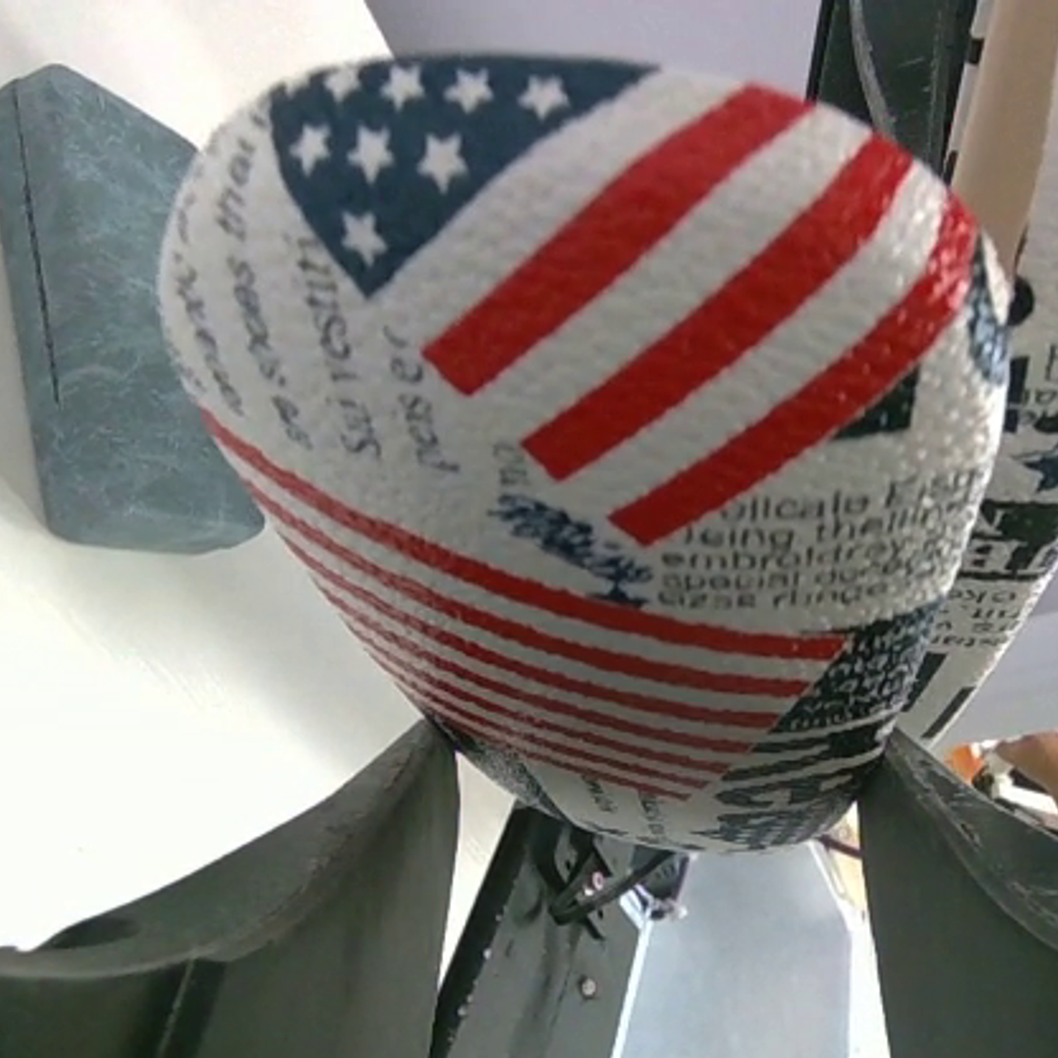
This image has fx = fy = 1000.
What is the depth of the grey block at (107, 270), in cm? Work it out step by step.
True size ≈ 16.2 cm
Endpoints: (70, 70), (159, 550)
Size in pixels = √((159 - 70)² + (550 - 70)²) = 488 px
Depth = focal length × true size / size in pixels = 1000 × 16.2 / 488 = 33.2 cm
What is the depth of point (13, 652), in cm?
29.7
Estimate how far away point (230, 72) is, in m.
0.462
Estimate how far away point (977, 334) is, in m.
0.067
